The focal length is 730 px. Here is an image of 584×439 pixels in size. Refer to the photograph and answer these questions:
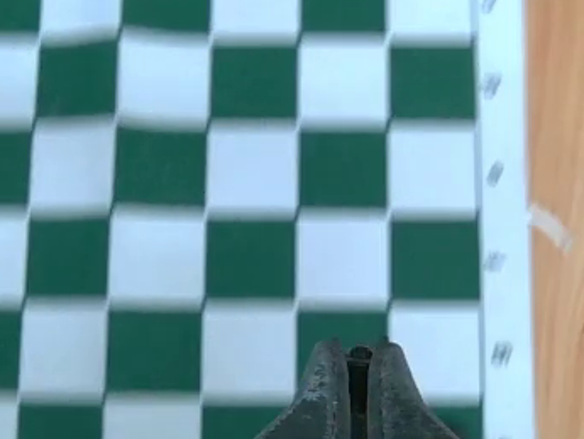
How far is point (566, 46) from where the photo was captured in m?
0.304

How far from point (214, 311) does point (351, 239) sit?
2.42 inches

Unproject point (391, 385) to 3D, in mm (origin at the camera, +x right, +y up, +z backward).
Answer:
(16, -26, -114)

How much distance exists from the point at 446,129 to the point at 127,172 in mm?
131

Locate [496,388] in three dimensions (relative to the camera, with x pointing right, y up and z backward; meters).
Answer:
(0.081, -0.067, -0.278)

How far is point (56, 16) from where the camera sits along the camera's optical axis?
1.069 ft

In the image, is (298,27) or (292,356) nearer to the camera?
(292,356)

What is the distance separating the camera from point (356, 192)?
0.299 metres

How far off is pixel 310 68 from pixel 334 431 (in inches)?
9.19

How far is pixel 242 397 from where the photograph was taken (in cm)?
28.7

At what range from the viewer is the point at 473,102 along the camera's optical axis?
30.2 cm

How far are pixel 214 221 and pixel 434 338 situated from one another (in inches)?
3.94

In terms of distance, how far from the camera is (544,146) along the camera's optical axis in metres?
0.296

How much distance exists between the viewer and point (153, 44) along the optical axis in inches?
12.57

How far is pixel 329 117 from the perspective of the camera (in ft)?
1.004

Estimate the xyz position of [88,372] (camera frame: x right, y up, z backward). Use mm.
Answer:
(-79, -60, -295)

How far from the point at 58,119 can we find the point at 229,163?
0.241ft

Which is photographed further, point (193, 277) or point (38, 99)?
point (38, 99)

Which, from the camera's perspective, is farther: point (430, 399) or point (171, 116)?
point (171, 116)

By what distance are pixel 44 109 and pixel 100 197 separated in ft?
0.147

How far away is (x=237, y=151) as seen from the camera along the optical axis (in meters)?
0.307
